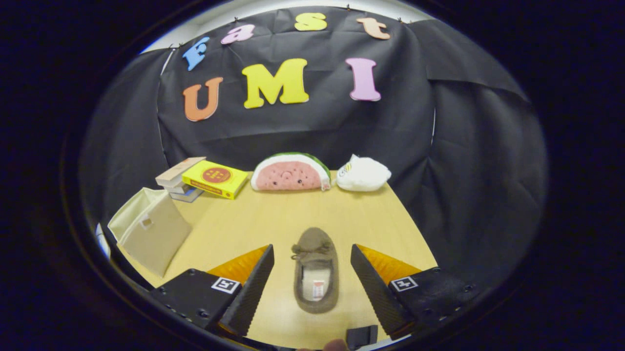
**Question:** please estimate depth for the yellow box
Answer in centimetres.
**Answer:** roughly 54.8 centimeters

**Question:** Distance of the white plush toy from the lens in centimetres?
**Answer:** roughly 52.4 centimeters

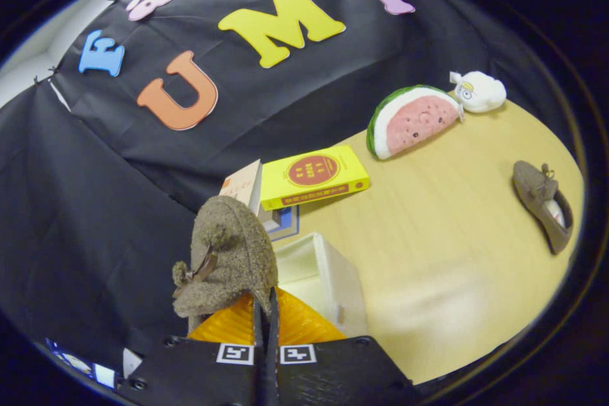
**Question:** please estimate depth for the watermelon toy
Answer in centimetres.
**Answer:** roughly 39.9 centimeters

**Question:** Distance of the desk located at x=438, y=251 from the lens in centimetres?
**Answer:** roughly 26.1 centimeters

